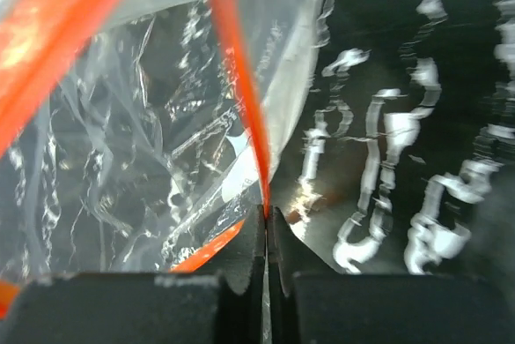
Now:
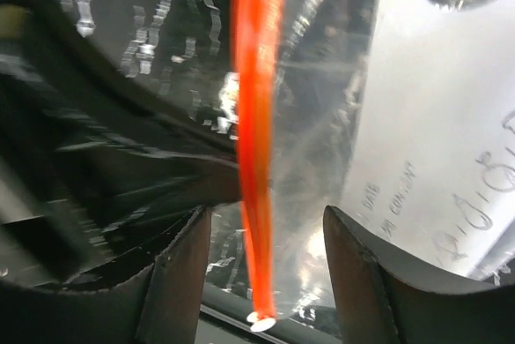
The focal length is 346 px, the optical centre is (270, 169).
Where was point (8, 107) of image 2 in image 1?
moved
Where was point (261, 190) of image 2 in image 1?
moved
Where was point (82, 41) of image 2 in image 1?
moved
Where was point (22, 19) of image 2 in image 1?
moved
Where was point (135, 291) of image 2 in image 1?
on the gripper
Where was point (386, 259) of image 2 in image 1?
on the gripper
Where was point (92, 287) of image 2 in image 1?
on the gripper
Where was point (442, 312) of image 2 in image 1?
on the gripper
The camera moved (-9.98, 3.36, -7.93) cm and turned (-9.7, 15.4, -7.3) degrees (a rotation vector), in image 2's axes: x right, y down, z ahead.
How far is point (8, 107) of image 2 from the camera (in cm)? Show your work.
Same point in image 1: it moved, so can't triangulate
Depth ≈ 8.5 cm
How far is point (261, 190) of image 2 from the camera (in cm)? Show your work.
Same point in image 1: it moved, so can't triangulate
Depth ≈ 15.6 cm
